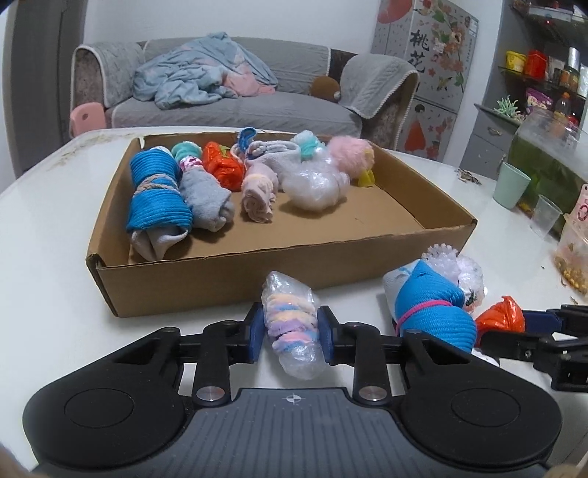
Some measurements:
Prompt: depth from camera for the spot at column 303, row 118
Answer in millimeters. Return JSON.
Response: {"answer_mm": 1117}

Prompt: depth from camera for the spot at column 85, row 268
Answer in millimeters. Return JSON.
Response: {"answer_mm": 177}

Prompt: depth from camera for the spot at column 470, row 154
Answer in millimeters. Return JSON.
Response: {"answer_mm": 1326}

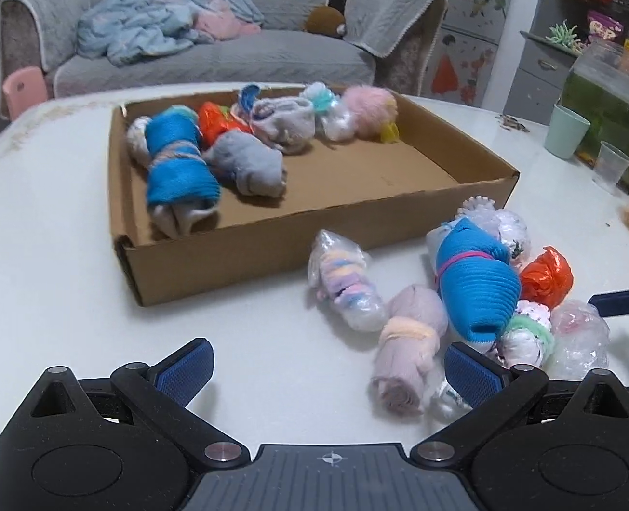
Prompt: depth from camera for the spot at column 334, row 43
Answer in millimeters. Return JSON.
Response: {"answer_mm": 1292}

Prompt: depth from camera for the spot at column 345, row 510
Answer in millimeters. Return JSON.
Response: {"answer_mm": 43}

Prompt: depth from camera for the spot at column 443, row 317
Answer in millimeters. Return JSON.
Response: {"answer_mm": 173}

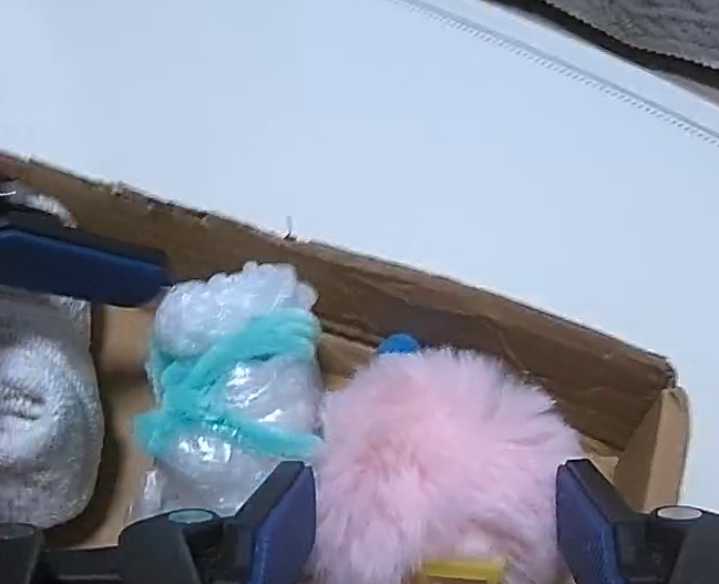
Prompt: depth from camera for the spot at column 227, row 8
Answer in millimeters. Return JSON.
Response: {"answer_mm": 356}

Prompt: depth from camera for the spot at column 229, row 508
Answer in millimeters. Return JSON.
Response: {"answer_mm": 180}

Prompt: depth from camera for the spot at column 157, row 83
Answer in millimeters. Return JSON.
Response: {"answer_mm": 328}

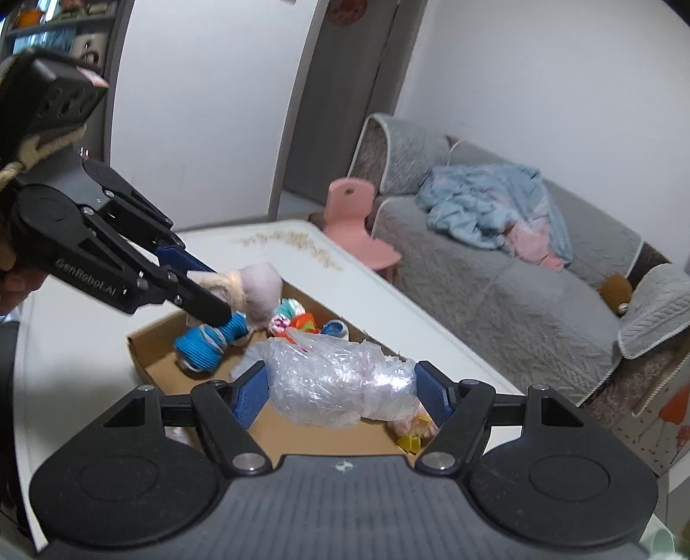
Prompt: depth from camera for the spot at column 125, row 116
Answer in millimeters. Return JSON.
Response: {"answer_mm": 877}

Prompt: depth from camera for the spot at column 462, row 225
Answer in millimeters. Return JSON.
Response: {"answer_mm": 1178}

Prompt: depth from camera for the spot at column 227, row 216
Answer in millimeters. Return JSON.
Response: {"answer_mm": 1506}

